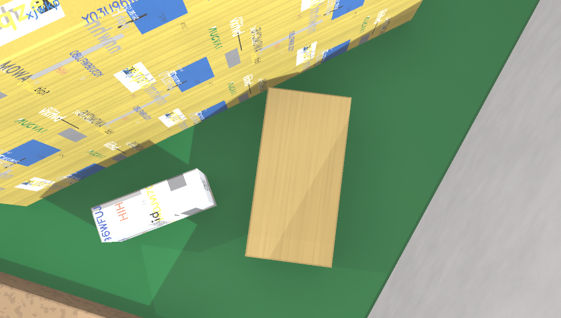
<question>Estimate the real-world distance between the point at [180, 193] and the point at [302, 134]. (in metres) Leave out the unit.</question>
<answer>0.072</answer>
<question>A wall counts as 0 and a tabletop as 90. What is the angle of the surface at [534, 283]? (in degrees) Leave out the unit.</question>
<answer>0</answer>
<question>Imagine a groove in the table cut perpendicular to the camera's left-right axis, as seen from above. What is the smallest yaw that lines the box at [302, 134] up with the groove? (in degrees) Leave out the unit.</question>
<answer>8</answer>
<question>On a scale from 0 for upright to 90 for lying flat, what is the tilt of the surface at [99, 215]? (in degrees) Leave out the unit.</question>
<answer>90</answer>
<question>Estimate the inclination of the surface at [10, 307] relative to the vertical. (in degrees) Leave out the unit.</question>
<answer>90</answer>
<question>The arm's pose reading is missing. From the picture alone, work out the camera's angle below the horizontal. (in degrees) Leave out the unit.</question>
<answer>82</answer>
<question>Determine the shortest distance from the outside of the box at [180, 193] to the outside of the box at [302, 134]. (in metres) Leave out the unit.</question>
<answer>0.022</answer>
